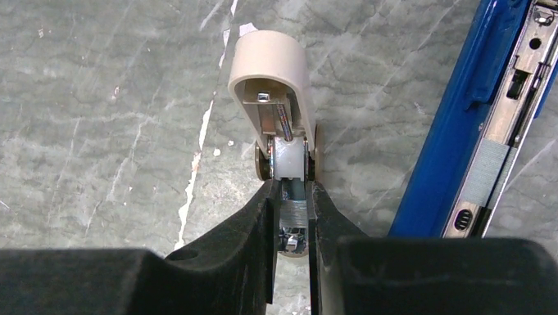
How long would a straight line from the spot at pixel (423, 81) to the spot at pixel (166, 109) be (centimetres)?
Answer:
Straight line: 12.3 cm.
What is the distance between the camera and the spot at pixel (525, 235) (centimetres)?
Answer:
The spot at pixel (525, 235) sits about 15.9 cm away.
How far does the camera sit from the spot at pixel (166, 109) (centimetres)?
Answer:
It's about 18.0 cm away.
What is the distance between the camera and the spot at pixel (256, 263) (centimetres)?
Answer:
Estimated at 8.3 cm.
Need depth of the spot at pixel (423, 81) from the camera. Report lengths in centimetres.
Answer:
Roughly 15.3 cm from the viewpoint.
